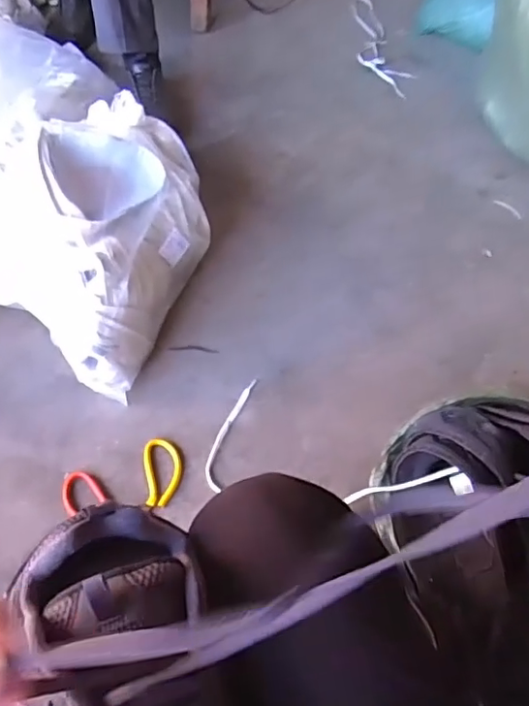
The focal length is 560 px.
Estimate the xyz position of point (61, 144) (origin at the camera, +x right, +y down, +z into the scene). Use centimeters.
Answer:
(-30.5, -31.3, 83.9)

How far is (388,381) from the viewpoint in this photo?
0.904 meters

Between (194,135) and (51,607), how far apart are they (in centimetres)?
117.1

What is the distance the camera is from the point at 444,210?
1248mm

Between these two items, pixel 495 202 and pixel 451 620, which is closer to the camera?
pixel 451 620

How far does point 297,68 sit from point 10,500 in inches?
50.00

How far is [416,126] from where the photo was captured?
4.363 ft

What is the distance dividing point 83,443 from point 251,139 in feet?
2.687

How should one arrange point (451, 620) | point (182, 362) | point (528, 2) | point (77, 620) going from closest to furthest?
point (77, 620)
point (451, 620)
point (182, 362)
point (528, 2)

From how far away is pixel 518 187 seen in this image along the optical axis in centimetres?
124.5

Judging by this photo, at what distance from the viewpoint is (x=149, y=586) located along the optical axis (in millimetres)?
307

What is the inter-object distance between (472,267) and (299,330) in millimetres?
430

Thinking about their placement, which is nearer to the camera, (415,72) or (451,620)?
(451,620)

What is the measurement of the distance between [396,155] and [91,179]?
29.96 inches

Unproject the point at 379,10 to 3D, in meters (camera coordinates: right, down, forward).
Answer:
(0.336, -1.002, 1.636)

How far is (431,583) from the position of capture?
752 millimetres

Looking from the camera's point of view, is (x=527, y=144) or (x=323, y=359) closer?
(x=323, y=359)

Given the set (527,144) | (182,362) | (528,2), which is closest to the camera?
(182,362)

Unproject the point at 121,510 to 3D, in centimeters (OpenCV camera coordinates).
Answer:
(-8.8, 9.6, 34.3)

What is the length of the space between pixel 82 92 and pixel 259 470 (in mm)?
874

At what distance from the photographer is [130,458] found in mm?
817

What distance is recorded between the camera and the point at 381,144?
4.284ft

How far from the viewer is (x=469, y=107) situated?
134.2 centimetres
